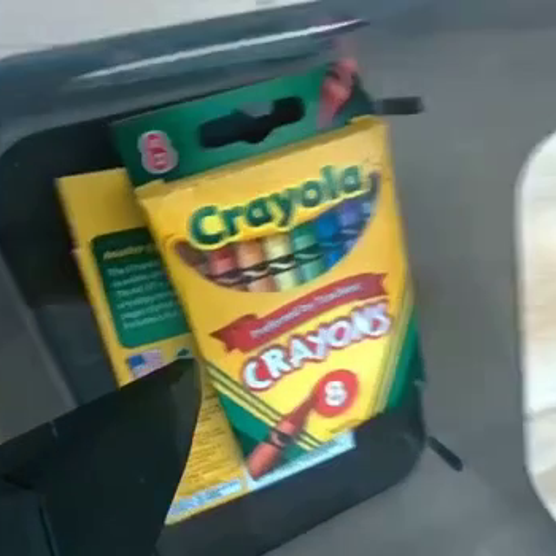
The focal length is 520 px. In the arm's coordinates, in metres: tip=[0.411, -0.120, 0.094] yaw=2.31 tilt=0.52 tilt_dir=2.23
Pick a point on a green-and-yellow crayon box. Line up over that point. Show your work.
Green-and-yellow crayon box: pixel (277, 227)
Spot straight below the gripper: (277, 291)
Offset right in the image ~ 0.002 m
Offset up in the image ~ 0.018 m
Image right, in the arm's axes = (cos(yaw), sin(yaw)) = (cos(2.31), sin(2.31)) = (-0.674, 0.739)
Image up, in the arm's axes = (-sin(yaw), cos(yaw)) = (-0.739, -0.674)
Move = offset right * image right + offset up * image up = 0.002 * (-0.674, 0.739) + 0.018 * (-0.739, -0.674) = (-0.015, -0.011) m
Target = tip + move = (0.411, -0.120) + (-0.015, -0.011) = (0.396, -0.131) m
Length of the move = sqrt((-0.015)**2 + (-0.011)**2) = 0.019 m
Lined up to begin with (within 0.02 m)? 0.019 < 0.02, so yes
